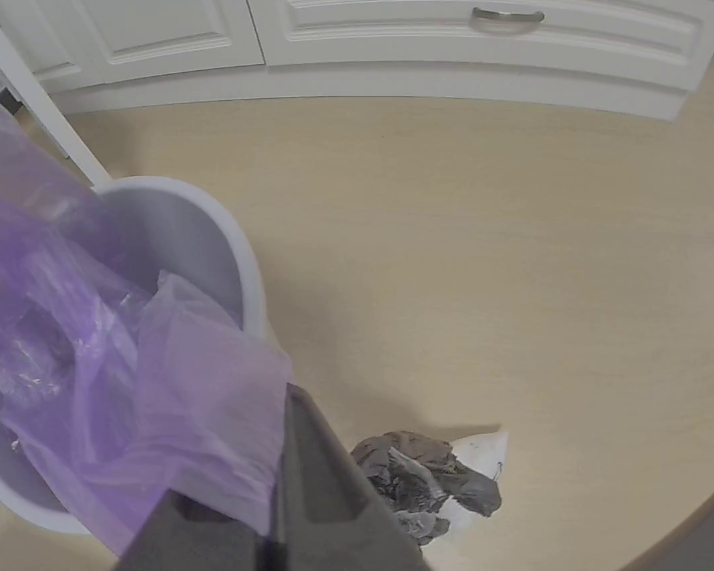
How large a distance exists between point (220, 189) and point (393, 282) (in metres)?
0.306

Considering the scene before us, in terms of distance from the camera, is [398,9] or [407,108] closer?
[398,9]

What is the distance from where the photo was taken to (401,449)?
0.224 meters

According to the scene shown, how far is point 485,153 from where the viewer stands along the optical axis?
51.4 centimetres

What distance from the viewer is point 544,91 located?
53.0cm

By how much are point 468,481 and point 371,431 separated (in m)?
0.180

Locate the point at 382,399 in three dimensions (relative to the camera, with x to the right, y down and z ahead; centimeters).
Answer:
(2.9, 12.1, 37.6)

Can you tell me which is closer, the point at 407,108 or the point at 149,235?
the point at 149,235

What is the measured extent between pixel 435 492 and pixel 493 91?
59.5 cm

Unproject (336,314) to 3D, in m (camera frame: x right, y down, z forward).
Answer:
(-0.023, 0.035, 0.416)

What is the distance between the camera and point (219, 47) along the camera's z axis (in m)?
0.480

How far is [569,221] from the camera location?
0.458 metres

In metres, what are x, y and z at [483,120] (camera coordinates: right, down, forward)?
(0.225, -0.264, 0.544)

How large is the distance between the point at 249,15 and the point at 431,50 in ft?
0.992

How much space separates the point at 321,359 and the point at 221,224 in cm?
24.3

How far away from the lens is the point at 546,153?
0.510m

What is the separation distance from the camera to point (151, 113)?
61.2 cm

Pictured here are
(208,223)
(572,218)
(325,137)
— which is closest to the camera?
(208,223)

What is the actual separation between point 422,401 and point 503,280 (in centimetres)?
17.3

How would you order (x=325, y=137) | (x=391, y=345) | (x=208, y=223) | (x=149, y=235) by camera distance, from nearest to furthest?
(x=208, y=223), (x=149, y=235), (x=391, y=345), (x=325, y=137)

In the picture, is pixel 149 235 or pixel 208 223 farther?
pixel 149 235

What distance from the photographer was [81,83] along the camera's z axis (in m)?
0.538

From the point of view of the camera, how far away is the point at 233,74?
54.3cm
